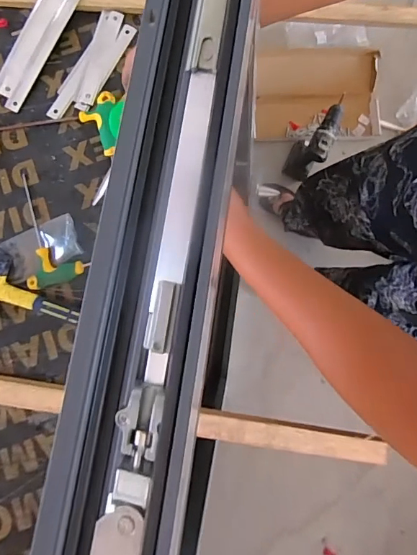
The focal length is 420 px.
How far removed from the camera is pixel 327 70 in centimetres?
129.5

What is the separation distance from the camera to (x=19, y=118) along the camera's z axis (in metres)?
0.499

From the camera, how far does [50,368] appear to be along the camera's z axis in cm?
53.4

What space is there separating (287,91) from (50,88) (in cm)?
104.1

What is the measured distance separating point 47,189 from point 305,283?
33.9 cm

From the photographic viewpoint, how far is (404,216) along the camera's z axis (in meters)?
0.553

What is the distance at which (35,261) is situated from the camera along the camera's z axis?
51.1 cm

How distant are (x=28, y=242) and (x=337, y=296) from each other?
0.365 m

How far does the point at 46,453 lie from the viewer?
542 millimetres

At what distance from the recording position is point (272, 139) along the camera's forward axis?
1.354 meters

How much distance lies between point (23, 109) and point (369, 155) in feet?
1.744

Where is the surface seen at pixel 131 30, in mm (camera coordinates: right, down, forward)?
(-107, -344, 495)

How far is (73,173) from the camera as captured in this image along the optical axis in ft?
1.680

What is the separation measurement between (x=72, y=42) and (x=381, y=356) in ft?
1.689

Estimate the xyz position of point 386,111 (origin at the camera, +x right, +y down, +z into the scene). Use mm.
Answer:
(636, -614, 1415)

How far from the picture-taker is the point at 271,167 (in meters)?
1.344

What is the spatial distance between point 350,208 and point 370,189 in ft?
0.316

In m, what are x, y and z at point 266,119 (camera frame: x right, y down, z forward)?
(0.201, -0.567, 1.360)
